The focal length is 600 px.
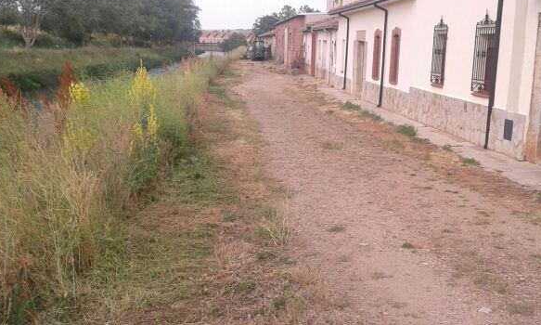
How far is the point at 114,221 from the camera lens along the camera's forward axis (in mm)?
5504

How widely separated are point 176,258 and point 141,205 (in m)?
1.64

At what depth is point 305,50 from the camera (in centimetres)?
3922

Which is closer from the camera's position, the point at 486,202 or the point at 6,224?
the point at 6,224

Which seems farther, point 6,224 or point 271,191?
point 271,191

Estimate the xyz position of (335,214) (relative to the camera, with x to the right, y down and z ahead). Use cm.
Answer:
(74, 58, 683)

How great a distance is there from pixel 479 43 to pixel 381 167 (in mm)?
3720

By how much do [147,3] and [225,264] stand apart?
222 ft

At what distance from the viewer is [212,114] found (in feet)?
53.1

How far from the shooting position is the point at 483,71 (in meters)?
11.4

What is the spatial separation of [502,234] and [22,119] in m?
5.80

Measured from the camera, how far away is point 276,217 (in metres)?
6.44

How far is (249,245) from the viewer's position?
5.54 metres

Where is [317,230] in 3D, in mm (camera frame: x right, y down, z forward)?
(485, 699, 6180)

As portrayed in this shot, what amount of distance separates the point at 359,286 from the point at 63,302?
220 centimetres

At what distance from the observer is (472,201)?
7.41 meters

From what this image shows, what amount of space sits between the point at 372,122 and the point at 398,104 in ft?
5.53

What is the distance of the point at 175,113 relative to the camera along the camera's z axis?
1030cm

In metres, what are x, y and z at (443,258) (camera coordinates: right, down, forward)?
(1.53, 0.85, 5.34)

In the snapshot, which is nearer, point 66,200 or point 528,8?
point 66,200

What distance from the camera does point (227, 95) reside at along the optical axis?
23.0 meters

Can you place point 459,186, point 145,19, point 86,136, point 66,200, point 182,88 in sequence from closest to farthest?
point 66,200 < point 86,136 < point 459,186 < point 182,88 < point 145,19

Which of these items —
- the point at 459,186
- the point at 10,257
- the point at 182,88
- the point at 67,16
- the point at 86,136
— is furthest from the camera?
the point at 67,16
